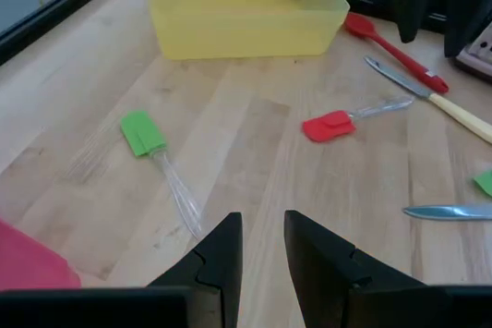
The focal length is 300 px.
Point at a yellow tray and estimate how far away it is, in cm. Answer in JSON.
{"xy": [207, 29], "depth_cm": 36.3}
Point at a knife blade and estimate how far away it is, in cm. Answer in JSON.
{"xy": [490, 133], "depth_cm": 34.9}
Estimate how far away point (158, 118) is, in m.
0.332
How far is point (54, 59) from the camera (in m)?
0.376
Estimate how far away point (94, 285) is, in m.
0.226
